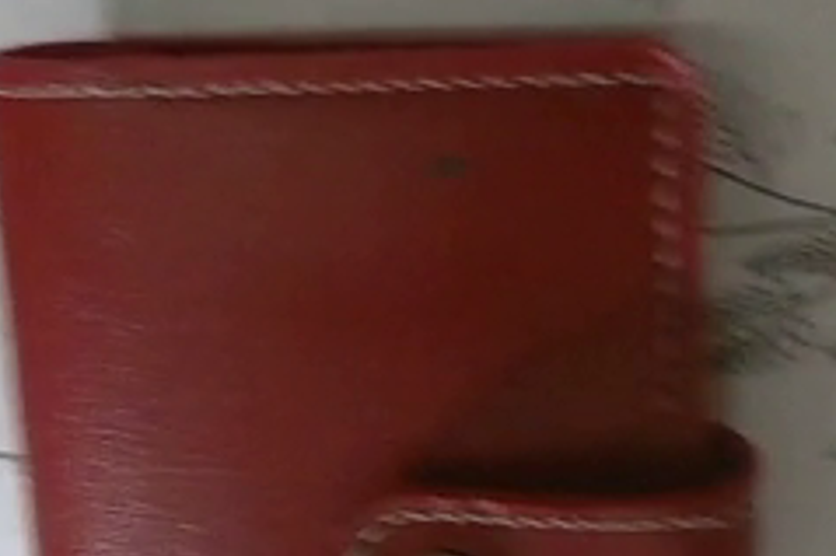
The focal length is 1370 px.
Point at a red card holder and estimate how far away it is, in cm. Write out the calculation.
Position in the image: (351, 435)
Endpoints: (34, 507), (754, 494)
Size in the image = √((754 − 34)² + (507 − 494)²) = 720 px
Actual size ≈ 7.4 cm
Distance = focal length × actual size ÷ size in the image = 1370 × 7.4 ÷ 720 = 14.1 cm
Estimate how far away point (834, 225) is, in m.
0.14
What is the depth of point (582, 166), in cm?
12.7
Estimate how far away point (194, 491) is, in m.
0.14
